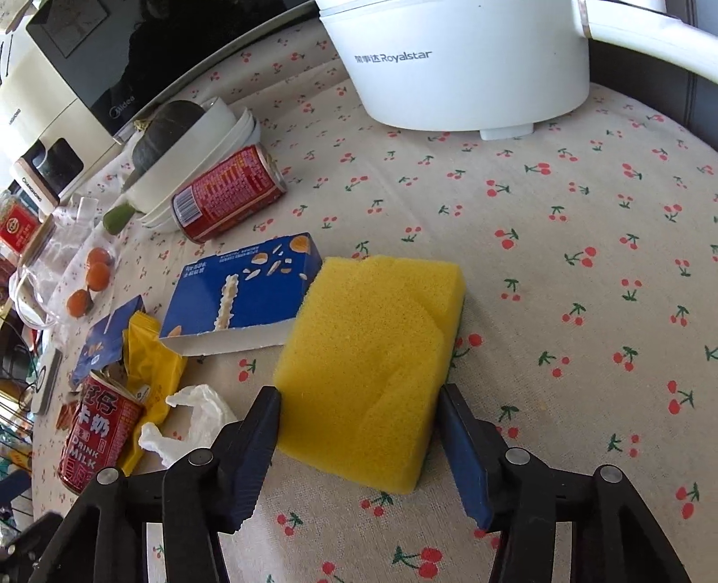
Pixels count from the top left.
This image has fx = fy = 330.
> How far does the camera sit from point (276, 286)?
I'd say 0.162 m.
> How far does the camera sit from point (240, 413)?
I'd say 0.157 m.
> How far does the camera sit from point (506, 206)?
I'd say 0.169 m.
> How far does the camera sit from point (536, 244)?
I'd say 0.148 m.
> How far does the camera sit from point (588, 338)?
I'd say 0.114 m.
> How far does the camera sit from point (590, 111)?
I'd say 0.190 m.
